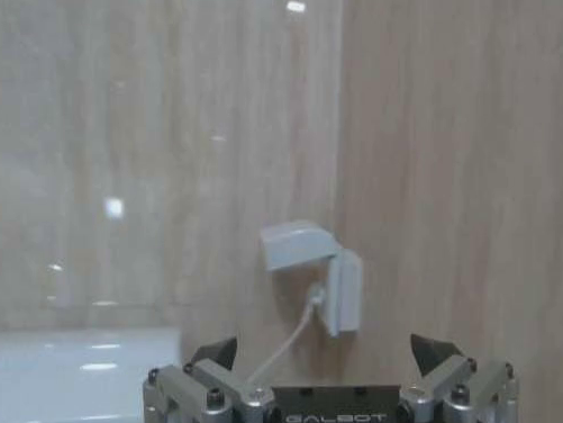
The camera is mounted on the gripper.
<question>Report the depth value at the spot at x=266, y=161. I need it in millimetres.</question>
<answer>680 millimetres</answer>
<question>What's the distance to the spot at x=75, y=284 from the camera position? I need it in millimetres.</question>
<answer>621 millimetres</answer>
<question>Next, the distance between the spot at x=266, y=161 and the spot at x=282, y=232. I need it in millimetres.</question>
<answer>157 millimetres</answer>
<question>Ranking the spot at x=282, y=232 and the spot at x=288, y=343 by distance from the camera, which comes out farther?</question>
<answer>The spot at x=288, y=343</answer>
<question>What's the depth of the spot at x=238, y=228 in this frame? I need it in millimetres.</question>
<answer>669 millimetres</answer>
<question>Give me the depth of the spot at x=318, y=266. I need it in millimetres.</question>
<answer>568 millimetres</answer>
